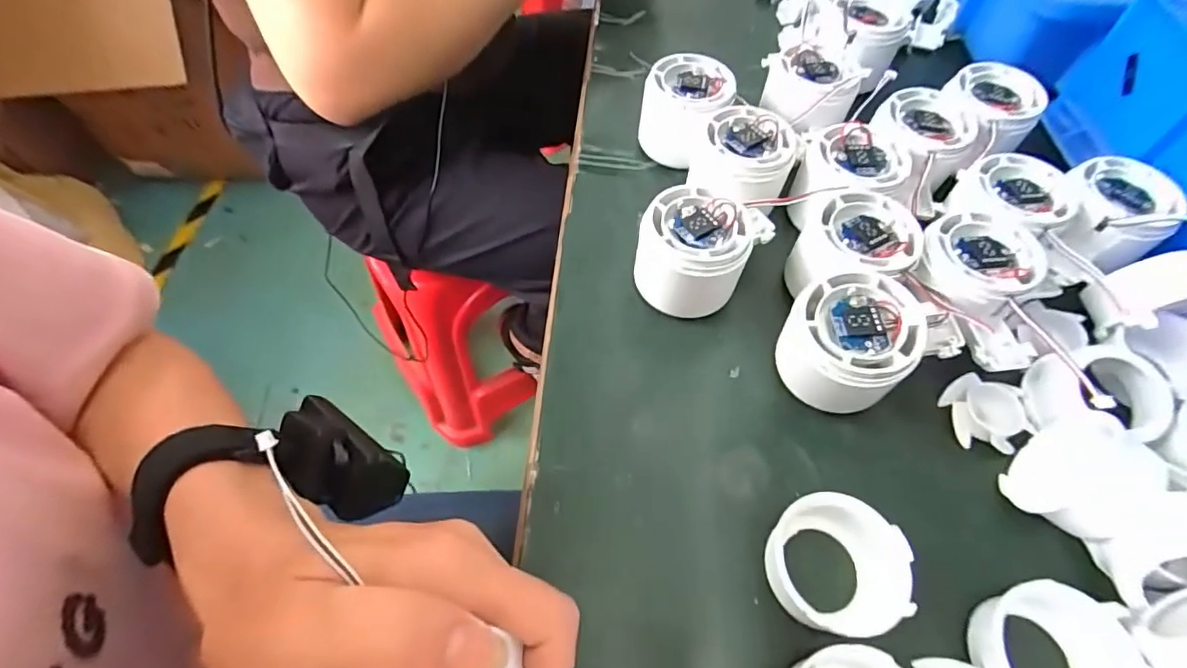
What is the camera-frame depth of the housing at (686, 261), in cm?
30.1
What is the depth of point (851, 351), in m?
0.244
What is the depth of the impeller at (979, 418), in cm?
28.2
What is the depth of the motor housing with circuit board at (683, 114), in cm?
36.5
